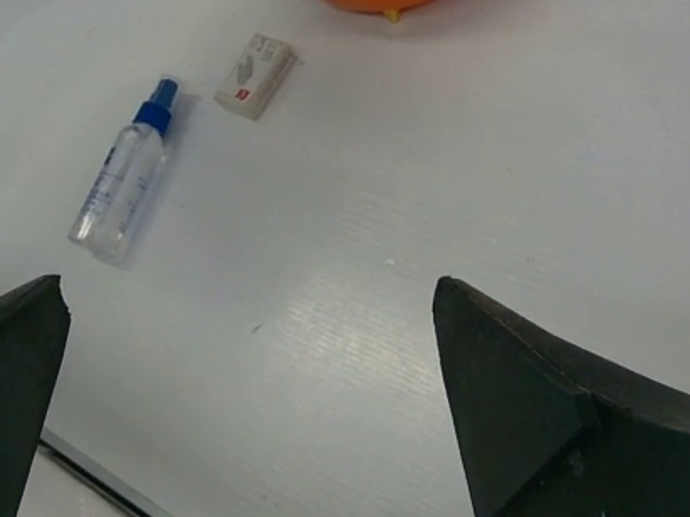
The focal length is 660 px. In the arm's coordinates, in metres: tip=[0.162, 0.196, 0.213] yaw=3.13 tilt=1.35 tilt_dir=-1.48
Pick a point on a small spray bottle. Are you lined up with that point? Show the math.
Small spray bottle: at (115, 205)
Where the gripper would land, going straight down: (443, 421)
Gap right in the image ~ -0.191 m
Gap up in the image ~ 0.143 m
Image right, in the arm's axes = (cos(yaw), sin(yaw)) = (cos(3.13), sin(3.13)) = (-1.000, 0.012)
Image up, in the arm's axes = (-sin(yaw), cos(yaw)) = (-0.012, -1.000)
Move = gap right * image right + gap up * image up = -0.191 * (-1.000, 0.012) + 0.143 * (-0.012, -1.000) = (0.189, -0.145) m
New position = tip + move = (0.162, 0.196) + (0.189, -0.145) = (0.351, 0.051) m
Length of the move = sqrt(0.189**2 + (-0.145)**2) = 0.238 m
Lined up (within 0.02 m)? 0.238 >= 0.02, so no
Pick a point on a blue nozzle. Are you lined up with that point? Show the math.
Blue nozzle: at (155, 113)
Where the gripper would land, going straight down: (443, 421)
Gap right in the image ~ -0.163 m
Gap up in the image ~ 0.205 m
Image right, in the arm's axes = (cos(yaw), sin(yaw)) = (cos(3.13), sin(3.13)) = (-1.000, 0.012)
Image up, in the arm's axes = (-sin(yaw), cos(yaw)) = (-0.012, -1.000)
Move = gap right * image right + gap up * image up = -0.163 * (-1.000, 0.012) + 0.205 * (-0.012, -1.000) = (0.161, -0.207) m
New position = tip + move = (0.162, 0.196) + (0.161, -0.207) = (0.323, -0.011) m
Length of the move = sqrt(0.161**2 + (-0.207)**2) = 0.262 m
Lined up (within 0.02 m)? 0.262 >= 0.02, so no
